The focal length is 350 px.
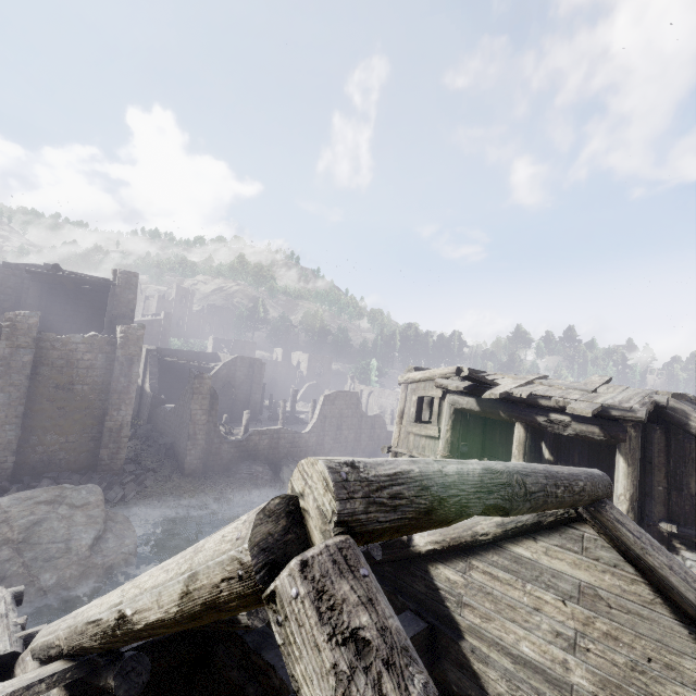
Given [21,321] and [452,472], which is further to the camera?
[21,321]

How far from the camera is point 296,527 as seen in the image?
174cm

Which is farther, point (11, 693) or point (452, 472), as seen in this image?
point (11, 693)

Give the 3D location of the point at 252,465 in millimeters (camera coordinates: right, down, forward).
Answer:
(-7455, 9245, 27266)

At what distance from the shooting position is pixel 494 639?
503 cm

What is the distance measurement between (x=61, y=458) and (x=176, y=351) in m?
23.7

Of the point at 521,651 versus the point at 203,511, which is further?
the point at 203,511

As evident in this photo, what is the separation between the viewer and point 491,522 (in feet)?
17.3

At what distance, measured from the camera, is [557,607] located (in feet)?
15.2

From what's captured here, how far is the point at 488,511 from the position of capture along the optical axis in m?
2.80

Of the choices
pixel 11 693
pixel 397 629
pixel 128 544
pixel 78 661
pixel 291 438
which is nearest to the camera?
pixel 397 629

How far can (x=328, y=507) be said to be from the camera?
1.66m

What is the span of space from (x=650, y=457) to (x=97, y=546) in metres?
19.6

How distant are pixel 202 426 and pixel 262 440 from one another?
17.4 ft

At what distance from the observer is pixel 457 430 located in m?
10.9

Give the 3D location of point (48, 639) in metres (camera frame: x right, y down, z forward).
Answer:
(-3.10, 3.02, 3.60)

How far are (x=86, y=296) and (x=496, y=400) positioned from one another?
103 ft

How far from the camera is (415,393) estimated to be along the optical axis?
40.2 ft

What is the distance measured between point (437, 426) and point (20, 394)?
21298mm

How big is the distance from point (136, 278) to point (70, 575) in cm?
1925

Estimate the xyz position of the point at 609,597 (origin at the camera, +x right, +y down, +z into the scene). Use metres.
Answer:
(3.24, 3.09, 4.31)

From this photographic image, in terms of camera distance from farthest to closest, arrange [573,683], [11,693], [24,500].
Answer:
[24,500] → [573,683] → [11,693]

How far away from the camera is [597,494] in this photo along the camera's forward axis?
14.1ft
